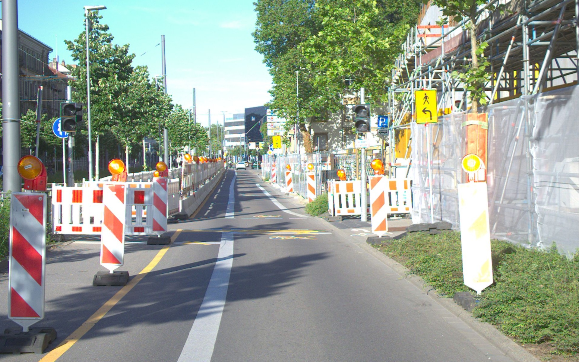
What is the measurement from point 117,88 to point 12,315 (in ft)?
76.1

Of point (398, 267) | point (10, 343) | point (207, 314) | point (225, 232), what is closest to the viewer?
point (10, 343)

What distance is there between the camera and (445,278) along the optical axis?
12.1 m

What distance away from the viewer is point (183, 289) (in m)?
12.5

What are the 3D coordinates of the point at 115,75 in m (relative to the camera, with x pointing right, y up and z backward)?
(-5.62, 3.29, -33.69)

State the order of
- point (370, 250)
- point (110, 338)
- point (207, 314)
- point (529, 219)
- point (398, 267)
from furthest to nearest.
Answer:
point (370, 250) > point (398, 267) > point (529, 219) > point (207, 314) > point (110, 338)

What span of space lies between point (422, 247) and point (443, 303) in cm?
465

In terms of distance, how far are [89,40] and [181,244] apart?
1603cm

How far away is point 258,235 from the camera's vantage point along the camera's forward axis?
2195cm

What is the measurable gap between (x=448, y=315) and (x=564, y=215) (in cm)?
274

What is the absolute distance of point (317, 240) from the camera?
20.6 metres

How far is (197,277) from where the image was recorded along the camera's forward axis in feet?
45.0

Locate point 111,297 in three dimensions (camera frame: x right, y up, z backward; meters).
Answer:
(-2.00, -1.36, -11.72)

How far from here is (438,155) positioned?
2156 cm

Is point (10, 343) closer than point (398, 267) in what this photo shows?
Yes

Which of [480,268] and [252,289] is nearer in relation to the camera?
[480,268]

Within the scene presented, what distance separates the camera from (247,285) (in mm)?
12998

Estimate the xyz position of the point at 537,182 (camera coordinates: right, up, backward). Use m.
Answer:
(3.33, -0.07, -13.77)

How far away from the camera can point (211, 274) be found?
1418 cm

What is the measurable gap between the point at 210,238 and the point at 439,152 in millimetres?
5065

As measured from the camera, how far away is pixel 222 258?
16.7m

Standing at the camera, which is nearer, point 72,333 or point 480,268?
point 72,333

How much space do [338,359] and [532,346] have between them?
1606mm
